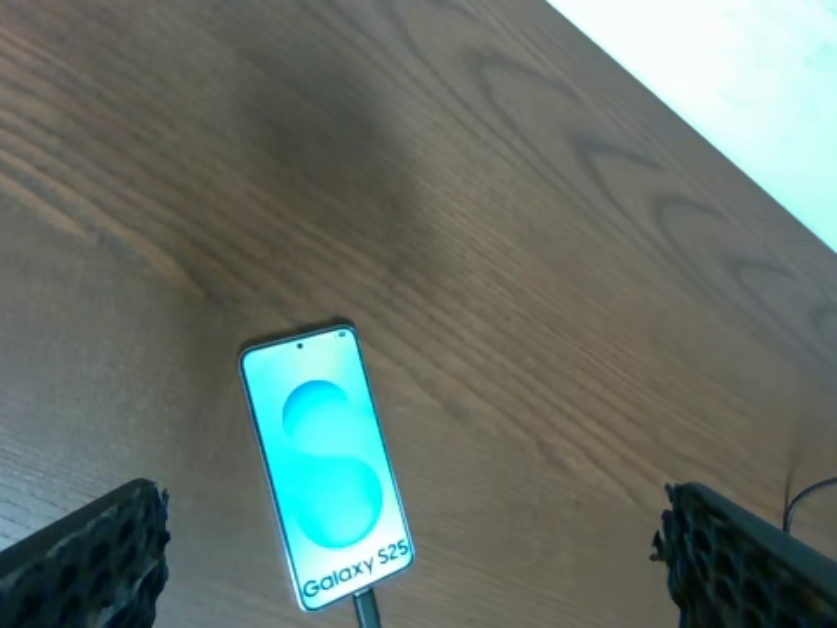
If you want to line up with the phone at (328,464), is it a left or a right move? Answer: The phone at (328,464) lies to the gripper's left.
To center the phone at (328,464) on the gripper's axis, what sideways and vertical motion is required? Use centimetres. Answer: In the gripper's frame, pointing the fingers straight at the phone at (328,464) calls for a shift of 4.7cm to the left and 14.2cm down.
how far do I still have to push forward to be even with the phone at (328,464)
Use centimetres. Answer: Along where the gripper points, the separation between its tips and the phone at (328,464) is 17.6cm.
